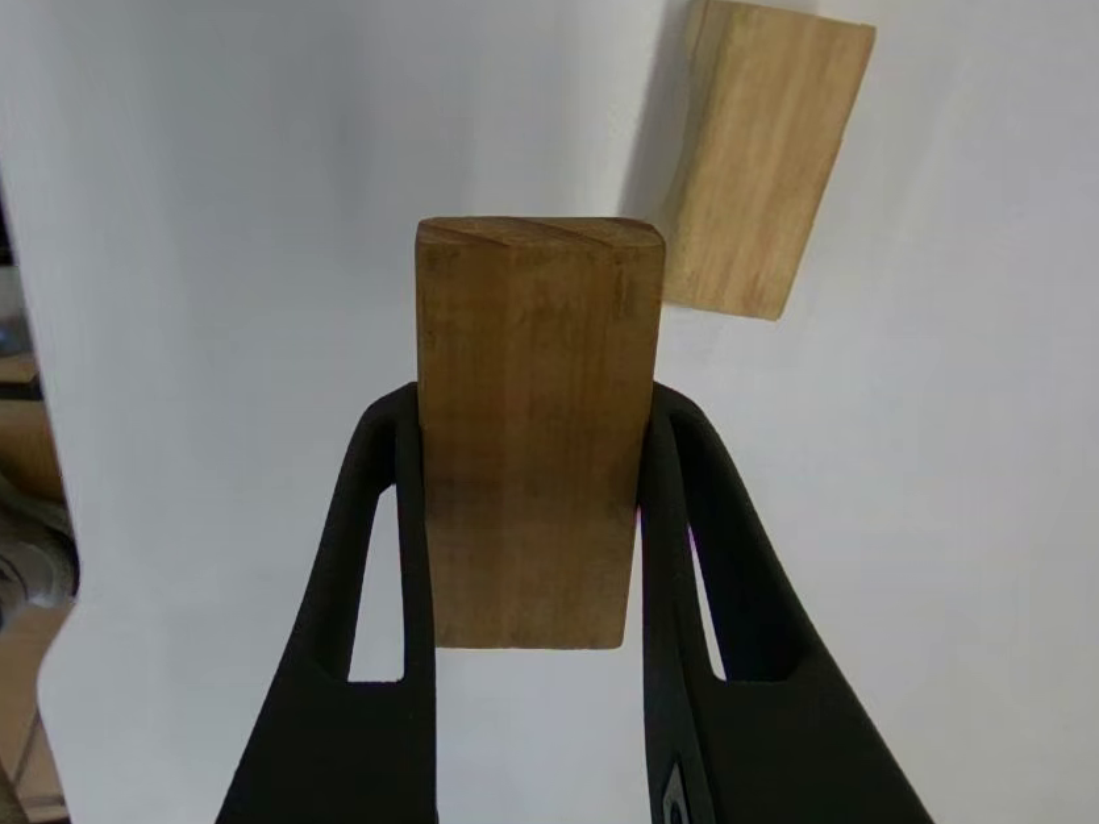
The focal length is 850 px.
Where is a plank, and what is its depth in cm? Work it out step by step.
Position in the image: (536, 284)
Opposite edges: (422, 431), (643, 434)
Apparent size = sqrt((643 - 422)^2 + (434 - 431)^2) = 221 px
Real size ≈ 2.9 cm
Distance from the camera = focal length * real size / apparent size = 850 * 2.9 / 221 = 11.2 cm
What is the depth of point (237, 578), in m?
0.293
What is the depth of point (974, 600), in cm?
30.5
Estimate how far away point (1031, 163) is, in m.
0.239
